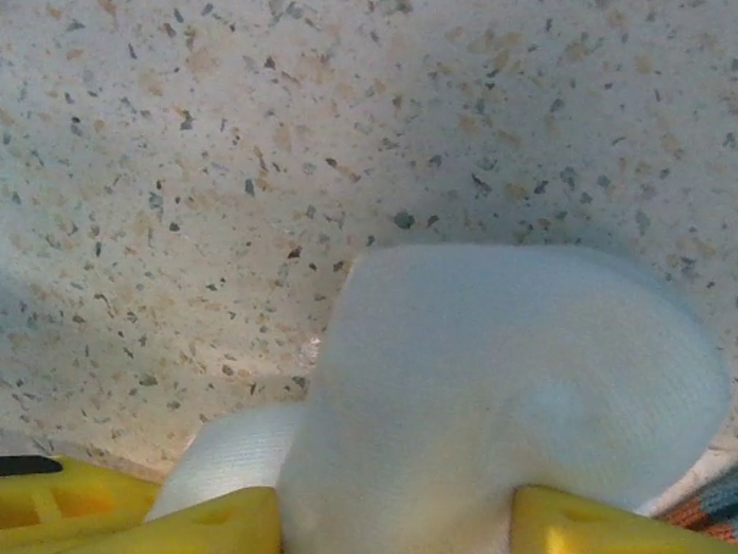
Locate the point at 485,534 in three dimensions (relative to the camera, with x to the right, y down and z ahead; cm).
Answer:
(1.9, 4.2, 8.9)

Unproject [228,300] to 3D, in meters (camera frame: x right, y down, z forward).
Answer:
(-0.030, 0.005, 0.119)

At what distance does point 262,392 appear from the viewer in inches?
4.88

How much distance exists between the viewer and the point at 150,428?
13.3 cm

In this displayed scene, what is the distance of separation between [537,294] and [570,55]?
0.131 ft

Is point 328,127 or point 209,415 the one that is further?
point 209,415

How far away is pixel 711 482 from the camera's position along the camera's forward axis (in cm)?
10.7

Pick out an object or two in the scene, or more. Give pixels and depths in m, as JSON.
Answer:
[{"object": "folded-over white sock", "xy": [501, 373], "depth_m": 0.089}]

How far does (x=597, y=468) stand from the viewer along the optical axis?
0.087m

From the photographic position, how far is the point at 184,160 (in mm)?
113

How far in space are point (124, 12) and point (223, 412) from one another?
83 mm

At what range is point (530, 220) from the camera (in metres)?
0.102

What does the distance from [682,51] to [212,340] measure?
0.339ft

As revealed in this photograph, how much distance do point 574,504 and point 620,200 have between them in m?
0.052

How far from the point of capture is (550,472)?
3.46 inches

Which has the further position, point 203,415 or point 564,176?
point 203,415

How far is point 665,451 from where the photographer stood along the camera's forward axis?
0.088m
